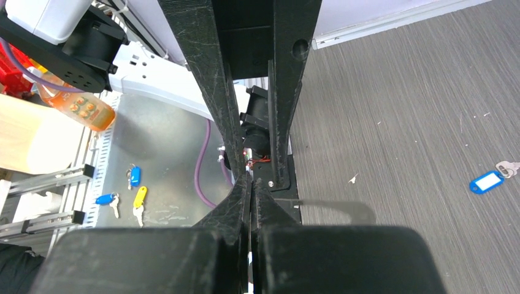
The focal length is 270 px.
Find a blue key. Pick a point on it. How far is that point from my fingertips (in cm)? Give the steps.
Where the fingertips would meet: pixel (251, 182), depth ≈ 14.9 cm
Blue key: pixel (490, 180), depth ≈ 39.8 cm
Ahead = object depth - fingertip depth = 39.8 - 14.9 = 24.9 cm
Right of the fingertips ≈ 35.7 cm
Down from the fingertips ≈ 2.8 cm
Distance = √(ahead² + right² + down²) = √(24.9² + 35.7² + 2.8²) = 43.6 cm
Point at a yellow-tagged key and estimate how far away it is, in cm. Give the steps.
Location: (141, 193)
Edge pixels: (136, 208), (143, 186)
Apparent size = √((143 - 136)² + (208 - 186)²) = 23 px
Real size ≈ 4.9 cm
Depth = focal length · real size / apparent size = 270 · 4.9 / 23 = 57.5 cm
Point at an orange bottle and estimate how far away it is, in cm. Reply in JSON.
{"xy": [80, 105], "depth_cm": 62.2}
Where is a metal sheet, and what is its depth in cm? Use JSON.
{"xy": [159, 131], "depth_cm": 65.1}
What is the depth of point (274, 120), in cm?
14.3
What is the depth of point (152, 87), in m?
0.358
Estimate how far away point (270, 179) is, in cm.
50.4
